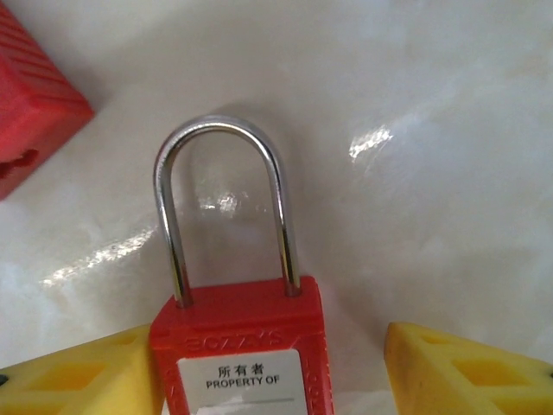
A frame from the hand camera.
(1) Which is safer from a crop that removes the top part of the photo, the steel shackle or the rigid red padlock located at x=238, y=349?
Solution: The rigid red padlock
(2) If the image is revealed gradually from the bottom up, which of the steel shackle or the rigid red padlock appears first?
Solution: The rigid red padlock
